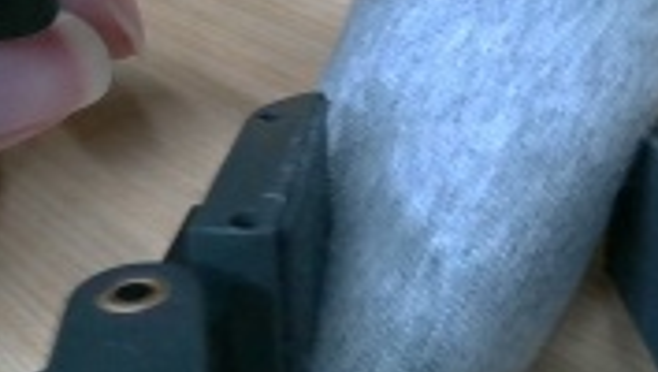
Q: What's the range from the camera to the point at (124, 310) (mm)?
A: Close to 66 mm.
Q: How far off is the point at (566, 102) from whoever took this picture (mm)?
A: Depth: 78 mm.
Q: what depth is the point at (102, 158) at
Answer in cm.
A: 16.3 cm from the camera.
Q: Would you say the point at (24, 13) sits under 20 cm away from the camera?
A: yep
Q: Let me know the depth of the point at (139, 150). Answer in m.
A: 0.159 m.
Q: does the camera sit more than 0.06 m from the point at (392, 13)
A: yep
